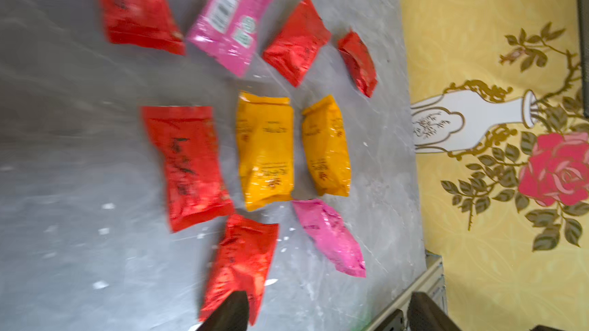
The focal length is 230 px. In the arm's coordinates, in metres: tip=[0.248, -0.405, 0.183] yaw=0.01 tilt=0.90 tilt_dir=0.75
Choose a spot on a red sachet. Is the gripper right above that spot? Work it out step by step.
Red sachet: at (239, 260)
Where the gripper would land: (200, 242)
Error right in the picture ≈ 0.026 m
Error up in the picture ≈ -0.014 m
Picture right, in the arm's axes = (cos(yaw), sin(yaw)) = (cos(0.01), sin(0.01)) = (1.000, 0.010)
Picture up, in the arm's axes = (-sin(yaw), cos(yaw)) = (-0.010, 1.000)
Move = error right × picture right + error up × picture up = 0.026 × (1.000, 0.010) + (-0.014) × (-0.010, 1.000) = (0.026, -0.014) m
Target = tip + move = (0.248, -0.405) + (0.026, -0.014) = (0.274, -0.419) m
Distance to move = √(0.026² + (-0.014)²) = 0.030 m
Lined up (within 0.02 m)? 0.030 ≥ 0.02, so no
